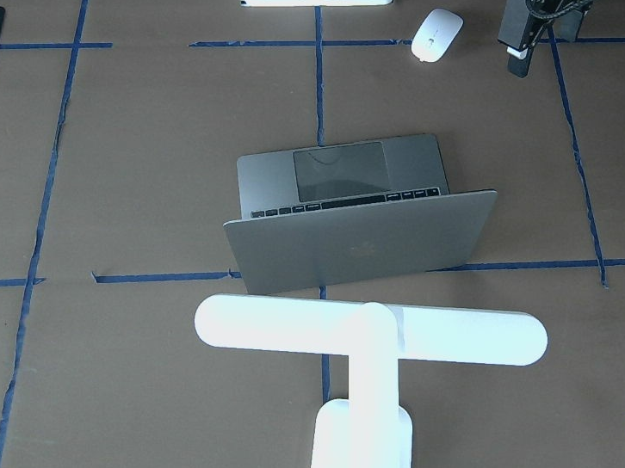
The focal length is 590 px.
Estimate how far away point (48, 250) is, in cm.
83.4
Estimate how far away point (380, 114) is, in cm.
94.8
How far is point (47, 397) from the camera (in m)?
0.75
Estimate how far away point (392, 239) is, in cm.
71.9
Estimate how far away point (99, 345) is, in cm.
78.2
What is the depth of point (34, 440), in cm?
73.2
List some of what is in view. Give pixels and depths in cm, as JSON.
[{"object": "grey laptop", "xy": [326, 217], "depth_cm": 65.3}, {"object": "white computer mouse", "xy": [436, 33], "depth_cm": 98.6}, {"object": "white desk lamp", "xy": [362, 450], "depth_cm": 42.2}]
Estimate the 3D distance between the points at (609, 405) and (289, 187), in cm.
52.8
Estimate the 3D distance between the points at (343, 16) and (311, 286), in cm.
48.0
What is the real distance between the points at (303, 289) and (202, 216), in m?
0.19
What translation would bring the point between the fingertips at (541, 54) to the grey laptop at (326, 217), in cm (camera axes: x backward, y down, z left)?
-1.5, 17.5, 23.2
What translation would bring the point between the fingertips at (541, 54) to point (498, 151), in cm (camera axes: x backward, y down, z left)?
-29.0, 8.0, -1.9
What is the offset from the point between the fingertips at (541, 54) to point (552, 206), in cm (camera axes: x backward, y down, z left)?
-25.3, 16.5, -9.2
